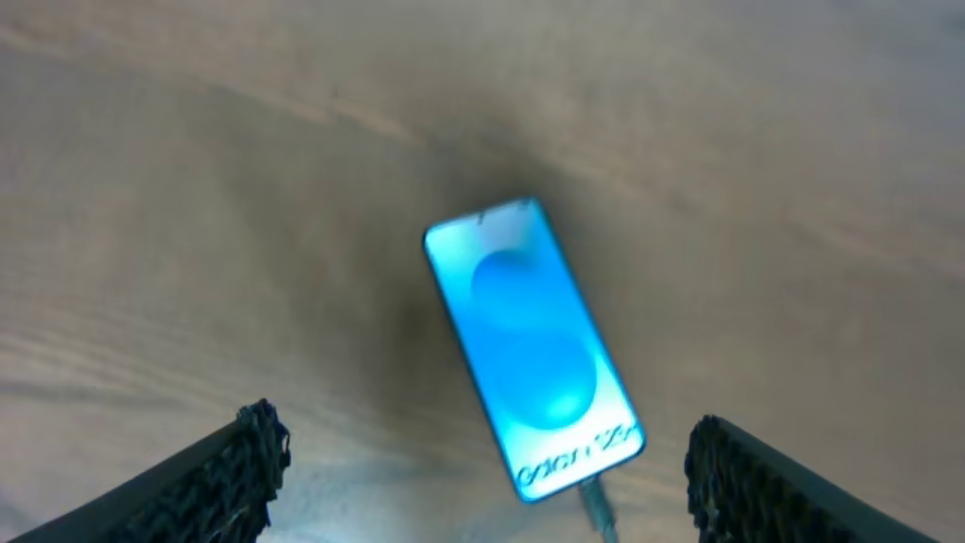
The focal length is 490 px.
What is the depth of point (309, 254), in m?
0.276
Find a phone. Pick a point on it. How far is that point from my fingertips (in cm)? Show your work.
Where the fingertips would meet: pixel (481, 445), depth ≈ 9.5 cm
Phone: pixel (567, 429), depth ≈ 25.5 cm
Forward = object depth - fingertip depth = 25.5 - 9.5 = 16.0 cm
Right of the fingertips ≈ 4.3 cm
Down from the fingertips ≈ 4.8 cm
Distance = sqrt(forward^2 + right^2 + down^2) = sqrt(16.0^2 + 4.3^2 + 4.8^2) = 17.2 cm
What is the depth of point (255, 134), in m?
0.296
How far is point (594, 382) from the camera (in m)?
0.264
